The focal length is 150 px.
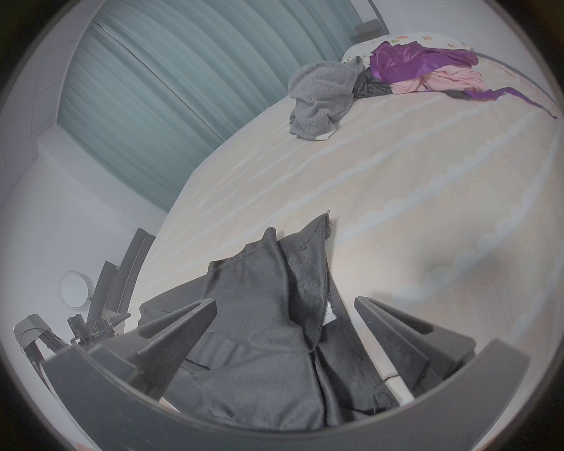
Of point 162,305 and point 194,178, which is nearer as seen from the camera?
point 162,305

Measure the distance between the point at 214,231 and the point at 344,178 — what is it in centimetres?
27.2

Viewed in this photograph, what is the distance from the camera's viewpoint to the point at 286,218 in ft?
0.68

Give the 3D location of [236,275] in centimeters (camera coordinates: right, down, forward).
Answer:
(-6.2, 6.8, 19.8)

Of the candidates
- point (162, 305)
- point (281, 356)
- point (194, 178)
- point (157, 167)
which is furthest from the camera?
point (157, 167)

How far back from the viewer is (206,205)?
0.44 metres

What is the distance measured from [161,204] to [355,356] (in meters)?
2.75

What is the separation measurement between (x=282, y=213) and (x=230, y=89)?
146.1cm

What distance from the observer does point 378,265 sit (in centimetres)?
11.4

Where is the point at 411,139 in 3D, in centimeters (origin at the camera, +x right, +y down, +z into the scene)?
(17.5, -11.7, 14.8)

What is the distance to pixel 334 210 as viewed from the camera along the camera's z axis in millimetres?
169

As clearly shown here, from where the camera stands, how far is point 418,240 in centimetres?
10.3

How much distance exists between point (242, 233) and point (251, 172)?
0.18 metres

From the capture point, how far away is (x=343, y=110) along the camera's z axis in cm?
27.8

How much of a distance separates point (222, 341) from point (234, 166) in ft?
1.58

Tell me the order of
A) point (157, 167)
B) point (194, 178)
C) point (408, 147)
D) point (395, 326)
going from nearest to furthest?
point (395, 326), point (408, 147), point (194, 178), point (157, 167)

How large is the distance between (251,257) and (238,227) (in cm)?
8.4

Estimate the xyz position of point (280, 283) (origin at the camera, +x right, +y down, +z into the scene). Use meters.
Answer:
(-0.002, 0.060, 0.152)

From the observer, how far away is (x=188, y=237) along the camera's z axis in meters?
0.40

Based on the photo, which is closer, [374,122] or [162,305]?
[374,122]

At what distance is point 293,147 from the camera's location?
12.18 inches

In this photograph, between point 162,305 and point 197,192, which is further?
point 197,192

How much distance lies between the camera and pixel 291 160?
0.927 feet
